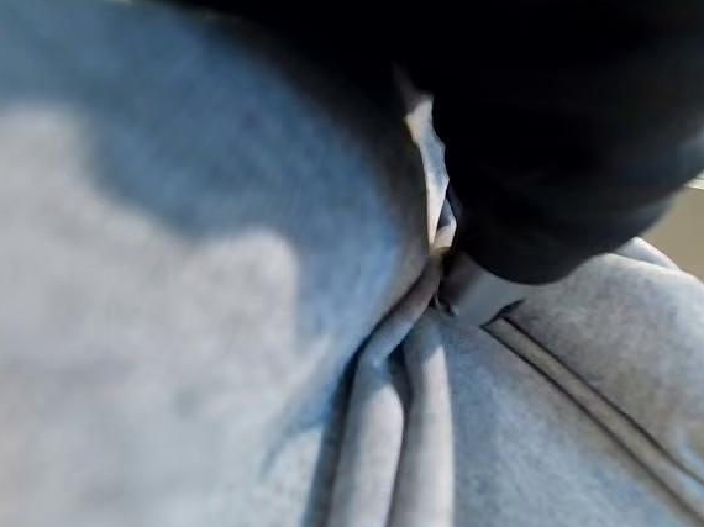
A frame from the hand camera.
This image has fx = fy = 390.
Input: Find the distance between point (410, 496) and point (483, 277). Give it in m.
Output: ~0.046 meters
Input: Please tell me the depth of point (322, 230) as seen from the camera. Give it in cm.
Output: ~6.1 centimeters
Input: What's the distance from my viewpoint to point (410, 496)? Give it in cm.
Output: ~6.7 centimeters
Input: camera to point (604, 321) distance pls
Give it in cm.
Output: ~9.0 centimeters
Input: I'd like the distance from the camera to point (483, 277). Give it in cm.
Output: ~8.5 centimeters
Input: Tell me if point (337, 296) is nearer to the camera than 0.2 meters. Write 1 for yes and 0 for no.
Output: 1
